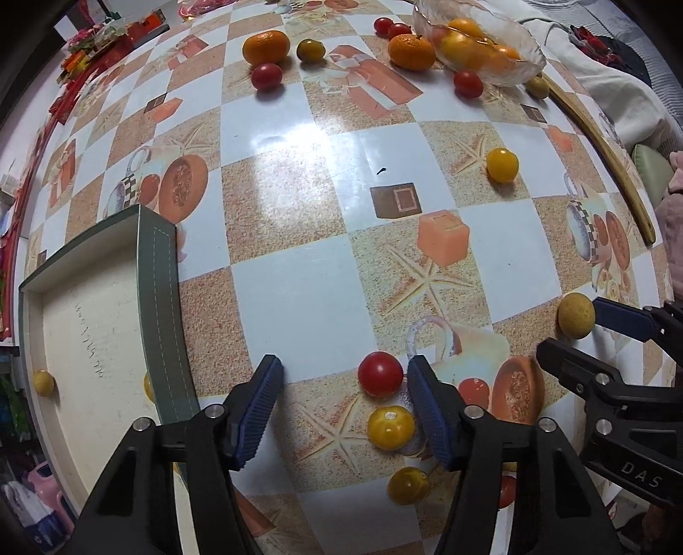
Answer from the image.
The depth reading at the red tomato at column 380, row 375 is 10.8 cm.
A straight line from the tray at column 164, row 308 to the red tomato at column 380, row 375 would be 11.1 cm long.
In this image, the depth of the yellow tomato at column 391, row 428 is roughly 10.4 cm.
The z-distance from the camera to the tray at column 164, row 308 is 11.2 cm.
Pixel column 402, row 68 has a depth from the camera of 14.8 cm.
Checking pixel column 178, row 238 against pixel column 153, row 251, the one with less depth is pixel column 153, row 251.
